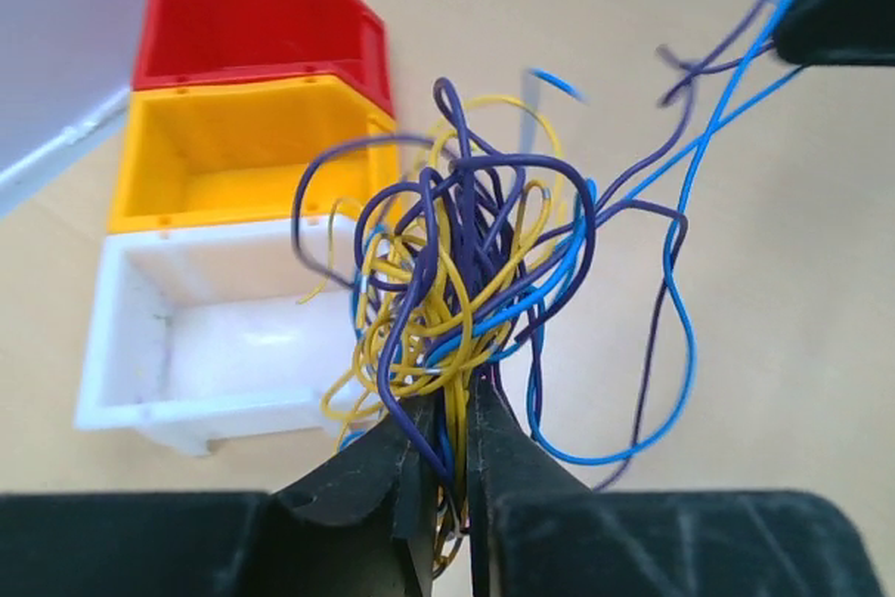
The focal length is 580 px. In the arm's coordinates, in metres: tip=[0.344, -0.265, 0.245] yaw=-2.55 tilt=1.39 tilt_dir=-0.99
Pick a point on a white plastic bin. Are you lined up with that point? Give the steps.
White plastic bin: at (204, 352)
Where the gripper would land, going straight down: (454, 387)
Error right in the picture ≈ -0.171 m
Error up in the picture ≈ 0.115 m
Picture right, in the arm's axes = (cos(yaw), sin(yaw)) = (cos(-2.55), sin(-2.55)) = (-0.830, -0.558)
Picture up, in the arm's axes = (-sin(yaw), cos(yaw)) = (0.558, -0.830)
Move = error right × picture right + error up × picture up = -0.171 × (-0.830, -0.558) + 0.115 × (0.558, -0.830) = (0.206, 0.000) m
New position = tip + move = (0.344, -0.265) + (0.206, 0.000) = (0.550, -0.265) m
Distance to move = √(0.206² + 0.000²) = 0.206 m
Lined up (within 0.02 m)? 0.206 ≥ 0.02, so no
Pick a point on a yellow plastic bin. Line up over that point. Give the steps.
Yellow plastic bin: at (217, 154)
Where the gripper would land, going straight down: (454, 387)
Error right in the picture ≈ -0.184 m
Error up in the picture ≈ 0.269 m
Picture right, in the arm's axes = (cos(yaw), sin(yaw)) = (cos(-2.55), sin(-2.55)) = (-0.830, -0.558)
Picture up, in the arm's axes = (-sin(yaw), cos(yaw)) = (0.558, -0.830)
Move = error right × picture right + error up × picture up = -0.184 × (-0.830, -0.558) + 0.269 × (0.558, -0.830) = (0.303, -0.121) m
New position = tip + move = (0.344, -0.265) + (0.303, -0.121) = (0.647, -0.386) m
Distance to move = √(0.303² + (-0.121)²) = 0.326 m
Lined up before moving (within 0.02 m)? 0.326 ≥ 0.02, so no
